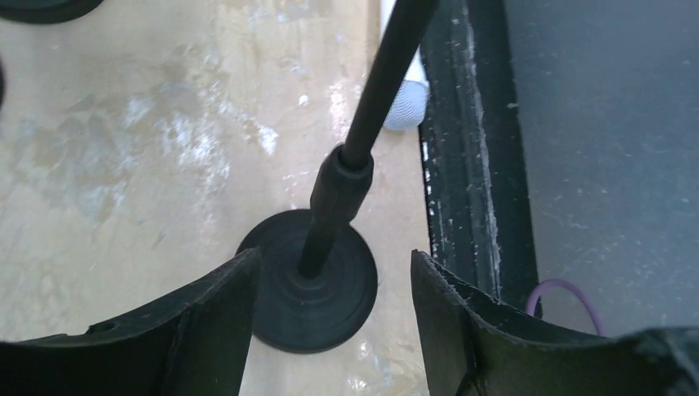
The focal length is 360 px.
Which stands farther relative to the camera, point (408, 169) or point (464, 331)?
point (408, 169)

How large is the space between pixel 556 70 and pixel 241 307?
0.415 m

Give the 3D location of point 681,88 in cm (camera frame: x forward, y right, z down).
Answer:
(43.8, 40.7, -14.0)

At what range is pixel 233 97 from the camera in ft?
0.967

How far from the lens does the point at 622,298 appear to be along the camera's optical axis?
376 millimetres

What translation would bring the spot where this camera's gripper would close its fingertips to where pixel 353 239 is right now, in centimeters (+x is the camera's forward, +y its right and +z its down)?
(15.1, 0.6, 0.8)

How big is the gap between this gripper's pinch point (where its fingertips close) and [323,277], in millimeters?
144

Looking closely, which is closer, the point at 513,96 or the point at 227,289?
the point at 227,289

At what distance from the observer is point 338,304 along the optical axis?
28.8 cm

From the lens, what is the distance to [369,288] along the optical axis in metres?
0.298

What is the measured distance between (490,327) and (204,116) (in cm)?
27.8

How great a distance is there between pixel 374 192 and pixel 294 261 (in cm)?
9.4

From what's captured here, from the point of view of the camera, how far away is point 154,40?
0.282m

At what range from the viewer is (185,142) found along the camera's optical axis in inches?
11.04

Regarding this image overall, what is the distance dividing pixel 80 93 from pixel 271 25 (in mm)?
159

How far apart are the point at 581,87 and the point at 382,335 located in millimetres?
347

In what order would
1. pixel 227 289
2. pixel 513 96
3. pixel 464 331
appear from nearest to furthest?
pixel 464 331, pixel 227 289, pixel 513 96

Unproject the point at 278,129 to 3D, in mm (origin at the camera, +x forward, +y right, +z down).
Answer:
(302, -66, -61)

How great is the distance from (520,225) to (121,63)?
1.243 ft

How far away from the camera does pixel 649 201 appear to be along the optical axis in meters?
0.403

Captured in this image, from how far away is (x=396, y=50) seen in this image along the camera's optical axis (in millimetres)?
98

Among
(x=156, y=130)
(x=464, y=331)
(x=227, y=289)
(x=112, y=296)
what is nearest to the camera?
(x=464, y=331)

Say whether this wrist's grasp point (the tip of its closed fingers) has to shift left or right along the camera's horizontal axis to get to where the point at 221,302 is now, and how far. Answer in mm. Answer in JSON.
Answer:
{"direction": "left", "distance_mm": 30}

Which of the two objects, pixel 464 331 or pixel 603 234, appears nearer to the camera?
pixel 464 331

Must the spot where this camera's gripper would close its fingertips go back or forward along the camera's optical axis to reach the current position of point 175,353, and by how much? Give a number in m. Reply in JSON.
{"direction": "back", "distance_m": 0.074}

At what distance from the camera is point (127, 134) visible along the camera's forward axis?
26.9cm

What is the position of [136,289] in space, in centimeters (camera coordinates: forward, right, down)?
(25.9, -16.1, 6.5)
